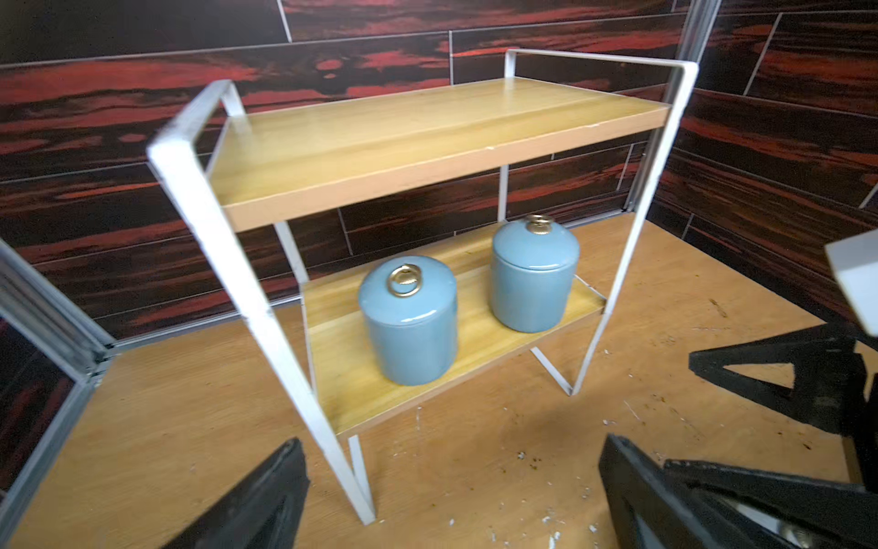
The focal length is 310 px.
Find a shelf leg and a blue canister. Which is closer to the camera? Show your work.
Shelf leg: pixel (550, 364), depth ≈ 45.4 cm
Blue canister: pixel (535, 258), depth ≈ 24.6 cm
Compare the depths: 24.6 < 45.4
Closer to the camera: blue canister
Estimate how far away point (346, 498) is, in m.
0.341
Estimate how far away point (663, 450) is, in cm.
36.1
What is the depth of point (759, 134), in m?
0.570
